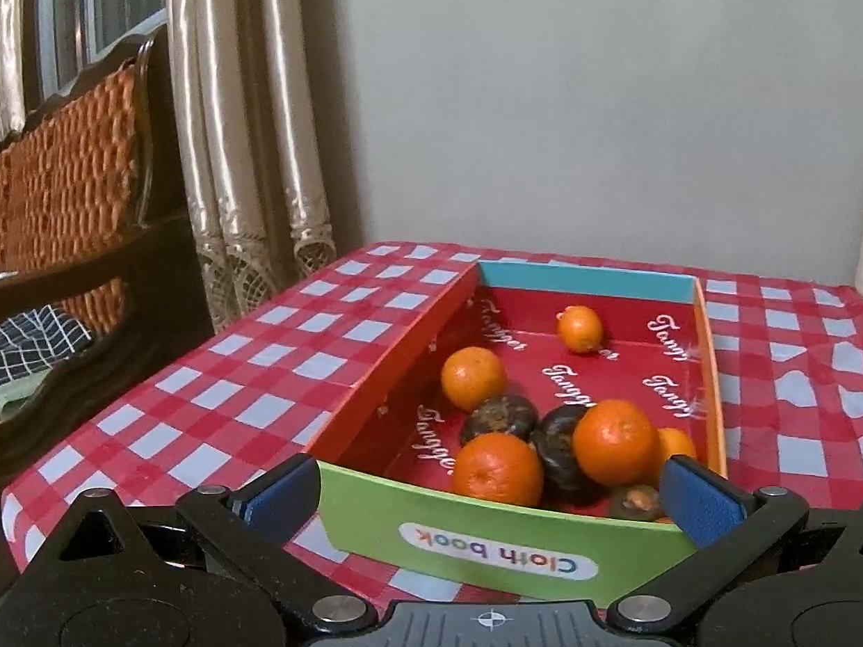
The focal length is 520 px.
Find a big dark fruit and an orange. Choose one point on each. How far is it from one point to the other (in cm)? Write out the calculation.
Big dark fruit: pixel (513, 416), depth ≈ 26.5 cm
Orange: pixel (494, 466), depth ≈ 21.9 cm
Offset in the image plane ≈ 1.8 cm
Depth offset = 26.5 − 21.9 = 4.6 cm
Straight-line distance = √(offset in the image plane² + depth offset²) = √(1.8² + 4.6²) = 4.9 cm
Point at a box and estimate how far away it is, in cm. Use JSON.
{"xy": [386, 450], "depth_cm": 26.9}
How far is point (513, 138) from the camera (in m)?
0.583
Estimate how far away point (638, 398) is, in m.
0.318
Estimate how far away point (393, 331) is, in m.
0.425
